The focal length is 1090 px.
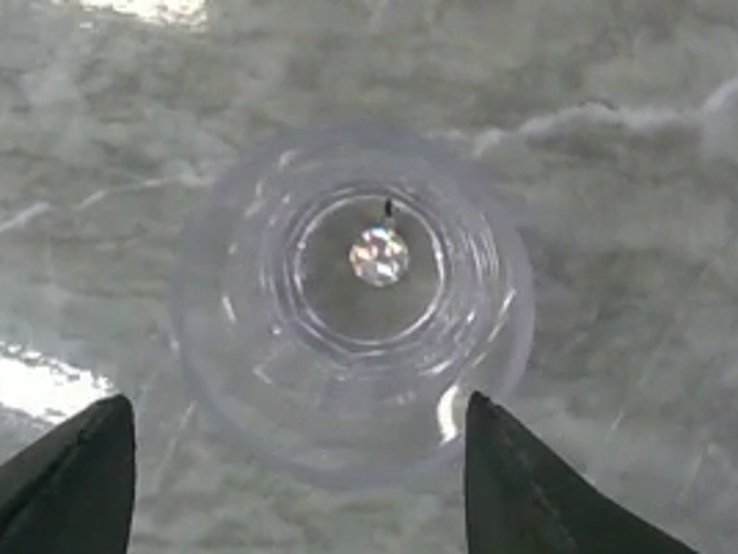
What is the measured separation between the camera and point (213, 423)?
0.266 metres

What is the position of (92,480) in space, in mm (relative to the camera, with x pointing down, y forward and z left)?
(23, 120, 31)

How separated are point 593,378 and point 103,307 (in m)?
0.119

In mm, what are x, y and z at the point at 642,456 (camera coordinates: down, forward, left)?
(43, 260, -65)

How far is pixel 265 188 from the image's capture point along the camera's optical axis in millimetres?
258

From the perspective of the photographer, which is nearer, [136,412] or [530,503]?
[530,503]

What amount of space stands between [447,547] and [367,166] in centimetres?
9.4

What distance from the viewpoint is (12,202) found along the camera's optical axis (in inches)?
10.33

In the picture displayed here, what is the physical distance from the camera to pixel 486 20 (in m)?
0.251

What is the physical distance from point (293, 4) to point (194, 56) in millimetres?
26

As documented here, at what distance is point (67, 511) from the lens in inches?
4.30

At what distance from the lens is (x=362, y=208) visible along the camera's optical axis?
25.7cm

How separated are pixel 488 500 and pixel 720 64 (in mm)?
161

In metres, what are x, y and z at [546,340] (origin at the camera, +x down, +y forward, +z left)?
(0.015, 0.258, -0.042)

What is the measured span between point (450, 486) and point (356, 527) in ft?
0.083

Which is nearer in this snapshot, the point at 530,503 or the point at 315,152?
the point at 530,503

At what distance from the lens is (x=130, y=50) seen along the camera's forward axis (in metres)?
0.257

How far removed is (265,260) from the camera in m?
0.260

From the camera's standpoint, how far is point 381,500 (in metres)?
0.265

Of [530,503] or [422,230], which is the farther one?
[422,230]

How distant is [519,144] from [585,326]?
4.5cm
